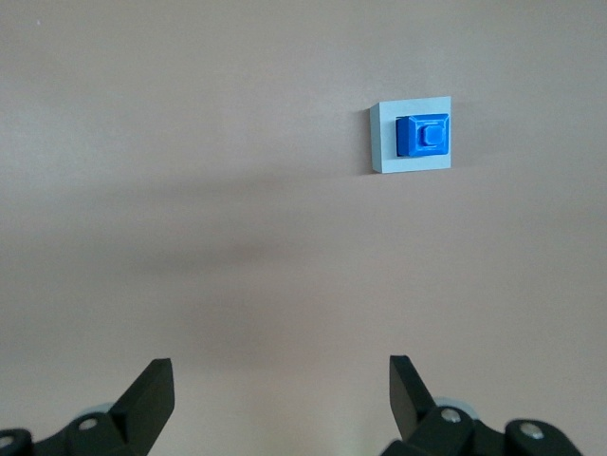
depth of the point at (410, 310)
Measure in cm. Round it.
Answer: about 59 cm
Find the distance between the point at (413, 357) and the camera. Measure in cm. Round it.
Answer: about 61 cm
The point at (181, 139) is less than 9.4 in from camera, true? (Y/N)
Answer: N
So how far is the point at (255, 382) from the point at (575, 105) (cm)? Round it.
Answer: about 66 cm
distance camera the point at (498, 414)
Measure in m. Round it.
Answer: about 0.63 m
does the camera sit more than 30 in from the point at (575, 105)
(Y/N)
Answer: N
